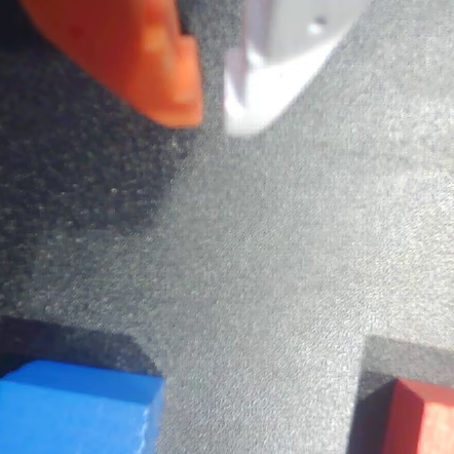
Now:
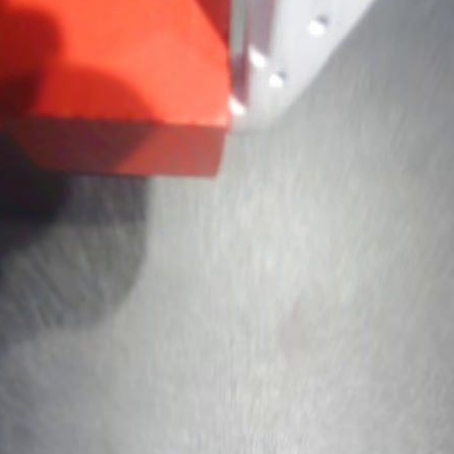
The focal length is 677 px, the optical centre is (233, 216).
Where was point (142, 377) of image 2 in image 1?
out of view
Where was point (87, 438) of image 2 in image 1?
out of view
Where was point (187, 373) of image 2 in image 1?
out of view
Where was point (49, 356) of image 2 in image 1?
out of view
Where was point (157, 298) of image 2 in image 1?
out of view
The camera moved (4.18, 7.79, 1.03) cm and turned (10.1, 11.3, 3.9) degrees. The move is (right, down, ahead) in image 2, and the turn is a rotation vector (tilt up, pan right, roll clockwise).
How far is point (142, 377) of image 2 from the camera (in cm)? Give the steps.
In image 1: out of view, so can't triangulate
Depth by eye ≈ 12.6 cm
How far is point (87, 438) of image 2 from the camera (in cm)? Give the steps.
In image 1: out of view, so can't triangulate
Depth by eye ≈ 12.1 cm
